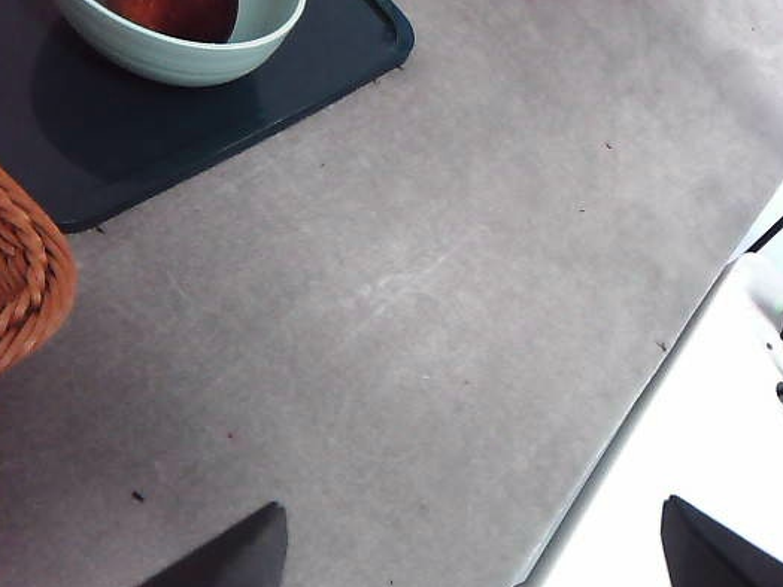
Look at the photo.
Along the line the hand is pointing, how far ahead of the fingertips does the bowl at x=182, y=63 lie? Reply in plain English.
About 0.230 m, forward only.
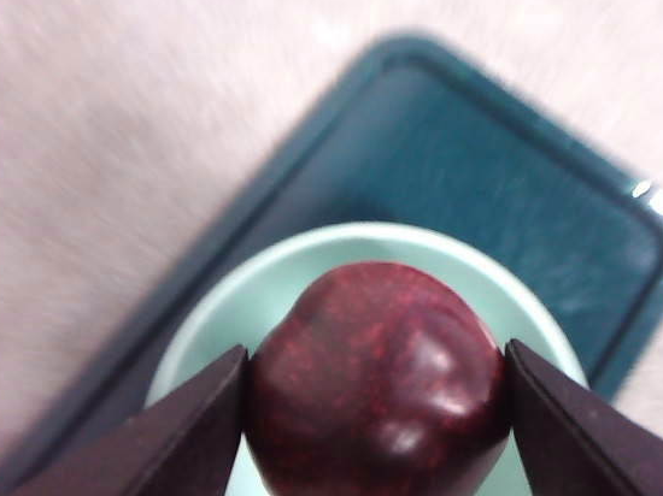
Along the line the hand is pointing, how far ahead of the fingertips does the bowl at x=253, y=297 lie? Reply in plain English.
About 0.043 m, forward only.
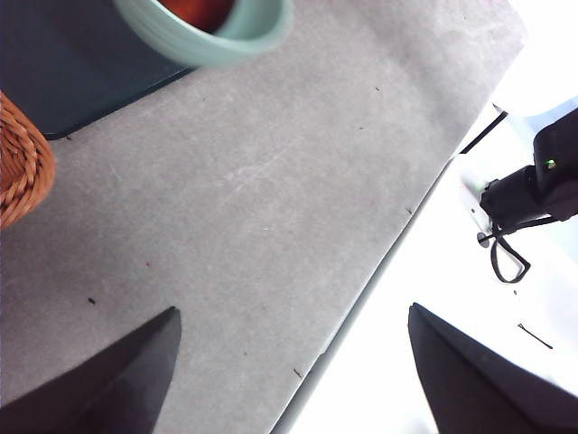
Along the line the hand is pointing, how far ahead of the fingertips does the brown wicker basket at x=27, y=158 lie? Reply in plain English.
About 0.120 m, forward only.
